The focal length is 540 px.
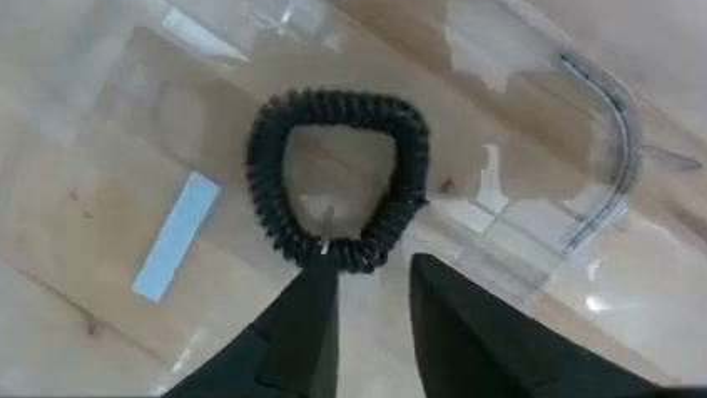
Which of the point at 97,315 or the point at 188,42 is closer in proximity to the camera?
the point at 188,42

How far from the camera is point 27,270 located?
0.545 ft

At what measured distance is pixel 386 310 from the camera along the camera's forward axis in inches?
6.45

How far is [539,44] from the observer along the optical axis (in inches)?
5.42

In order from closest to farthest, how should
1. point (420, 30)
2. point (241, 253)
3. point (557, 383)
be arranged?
1. point (557, 383)
2. point (420, 30)
3. point (241, 253)

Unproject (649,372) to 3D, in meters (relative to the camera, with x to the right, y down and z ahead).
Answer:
(0.088, 0.052, 0.165)

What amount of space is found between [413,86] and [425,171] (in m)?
0.023

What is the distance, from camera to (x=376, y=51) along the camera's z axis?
140 millimetres

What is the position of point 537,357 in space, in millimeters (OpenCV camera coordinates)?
(22, 19, 67)

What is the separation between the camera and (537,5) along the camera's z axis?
0.135 meters

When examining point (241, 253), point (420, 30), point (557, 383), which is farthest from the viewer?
point (241, 253)

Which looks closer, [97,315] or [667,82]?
[667,82]

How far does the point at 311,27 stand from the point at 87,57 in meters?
0.062

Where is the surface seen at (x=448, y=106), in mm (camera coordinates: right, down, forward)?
(25, -24, 144)

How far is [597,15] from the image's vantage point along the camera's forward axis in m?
0.135

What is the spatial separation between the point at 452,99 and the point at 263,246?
68 millimetres

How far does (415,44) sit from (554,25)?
3.4 centimetres

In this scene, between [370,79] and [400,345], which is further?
[400,345]

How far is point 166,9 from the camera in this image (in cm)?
13.9

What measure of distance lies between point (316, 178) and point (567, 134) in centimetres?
6.8

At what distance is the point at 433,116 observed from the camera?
0.474 ft

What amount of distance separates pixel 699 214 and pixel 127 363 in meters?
0.176

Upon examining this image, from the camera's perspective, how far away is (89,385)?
0.587 ft
